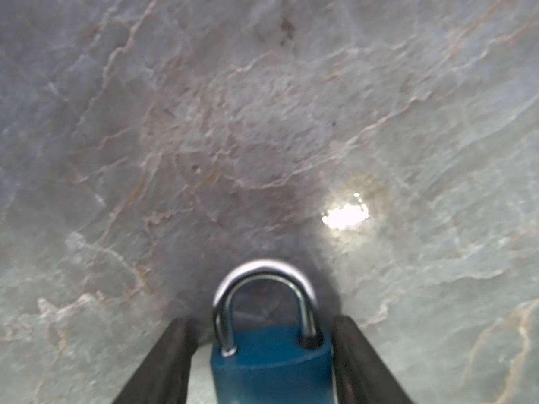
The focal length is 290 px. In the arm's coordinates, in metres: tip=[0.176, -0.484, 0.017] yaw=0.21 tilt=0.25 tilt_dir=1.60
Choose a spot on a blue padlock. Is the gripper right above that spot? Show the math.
Blue padlock: pixel (272, 383)
Going straight down, the gripper lands at: (253, 339)
Offset right in the picture ≈ 0.005 m
Offset up in the picture ≈ -0.005 m
Picture right, in the arm's axes = (cos(yaw), sin(yaw)) = (cos(0.21), sin(0.21)) = (0.978, 0.208)
Picture up, in the arm's axes = (-sin(yaw), cos(yaw)) = (-0.208, 0.978)
Move = offset right × picture right + offset up × picture up = 0.005 × (0.978, 0.208) + (-0.005) × (-0.208, 0.978) = (0.006, -0.004) m
Target = tip + move = (0.176, -0.484) + (0.006, -0.004) = (0.182, -0.488) m
Distance to move = √(0.006² + (-0.004)²) = 0.007 m
Lined up (within 0.02 m)? 0.007 < 0.02, so yes
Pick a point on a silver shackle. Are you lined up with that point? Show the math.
Silver shackle: pixel (262, 275)
Going straight down, the gripper lands at: (253, 339)
Offset right in the picture ≈ 0.003 m
Offset up in the picture ≈ 0.021 m
Picture right, in the arm's axes = (cos(yaw), sin(yaw)) = (cos(0.21), sin(0.21)) = (0.978, 0.208)
Picture up, in the arm's axes = (-sin(yaw), cos(yaw)) = (-0.208, 0.978)
Move = offset right × picture right + offset up × picture up = 0.003 × (0.978, 0.208) + 0.021 × (-0.208, 0.978) = (-0.001, 0.021) m
Target = tip + move = (0.176, -0.484) + (-0.001, 0.021) = (0.175, -0.463) m
Distance to move = √((-0.001)² + 0.021²) = 0.021 m
Lined up (within 0.02 m)? 0.021 ≥ 0.02, so no
